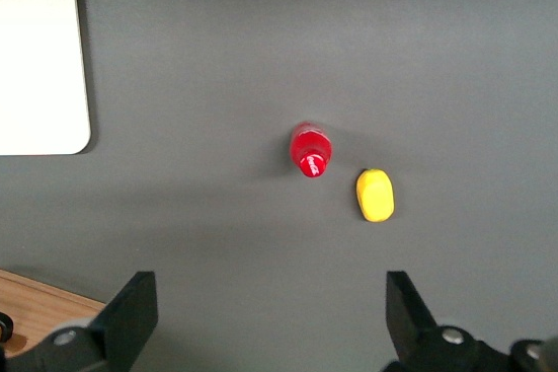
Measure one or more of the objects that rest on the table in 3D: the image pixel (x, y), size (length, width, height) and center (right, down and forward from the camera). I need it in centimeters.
red bottle: [310, 147], [4.6, 3.7, 18.4], [3.9, -5.3, 49.2] cm
yellow block: [376, 197], [7.4, 5.0, 4.4], [14.1, 1.1, 57.9] cm

